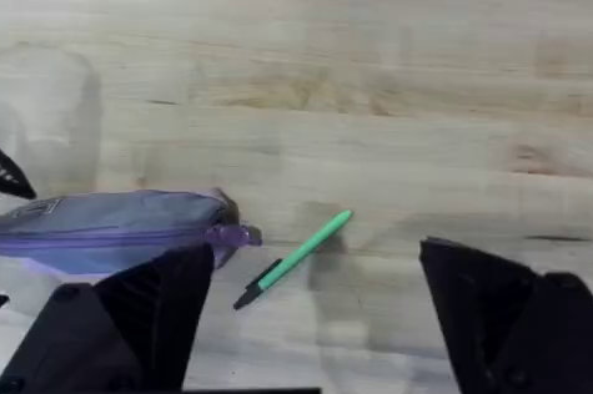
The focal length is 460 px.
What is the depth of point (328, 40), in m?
0.454
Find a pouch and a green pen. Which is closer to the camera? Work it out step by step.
Pouch: at (96, 231), depth ≈ 36.6 cm
Green pen: at (292, 259), depth ≈ 43.7 cm
Comparison: 36.6 < 43.7
Closer: pouch
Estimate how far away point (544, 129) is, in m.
0.423
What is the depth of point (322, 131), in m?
0.449
